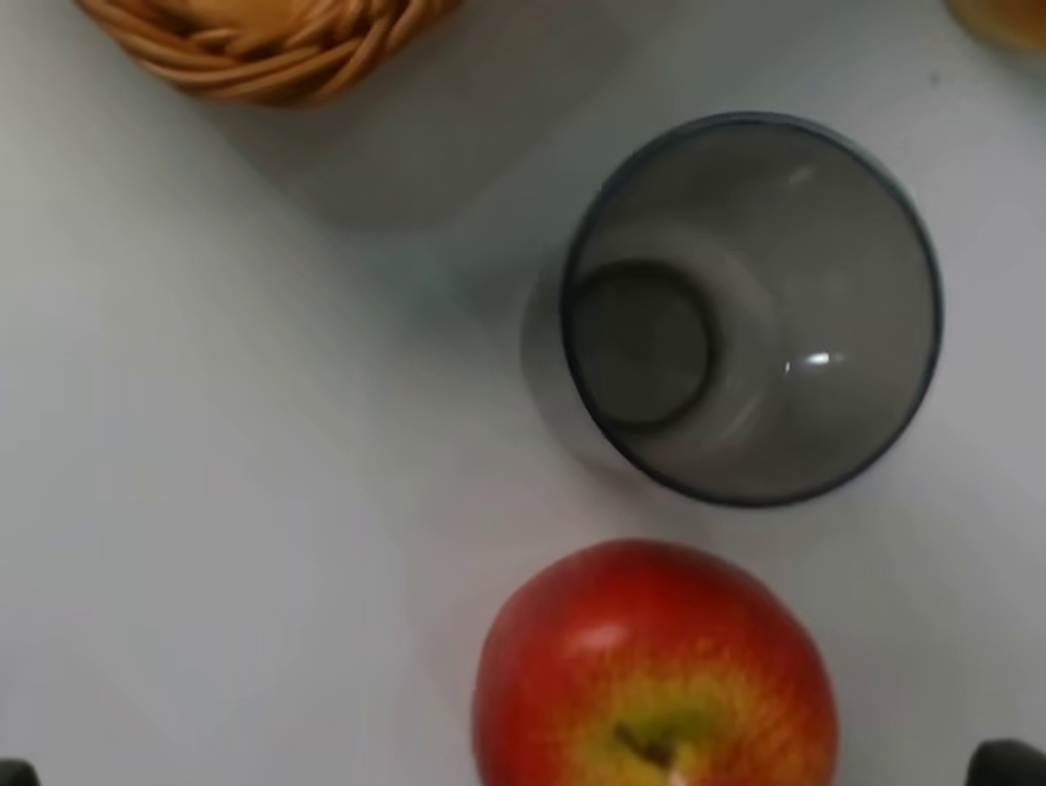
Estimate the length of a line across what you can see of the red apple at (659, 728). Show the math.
Real size: about 7.5 cm
Endpoints: (474, 698), (835, 758)
Size in the image = sqrt((835 - 474)^2 + (758 - 698)^2) = 366 px
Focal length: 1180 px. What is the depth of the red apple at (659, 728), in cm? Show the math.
Distance from the camera = focal length * real size / size in the image = 1180 * 7.5 / 366 = 24.2 cm
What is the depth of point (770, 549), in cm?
30.4
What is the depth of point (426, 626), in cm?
29.7
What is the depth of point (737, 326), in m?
0.300
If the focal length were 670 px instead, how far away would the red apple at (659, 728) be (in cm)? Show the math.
Distance from the camera = focal length * real size / size in the image = 670 * 7.5 / 366 = 13.7 cm
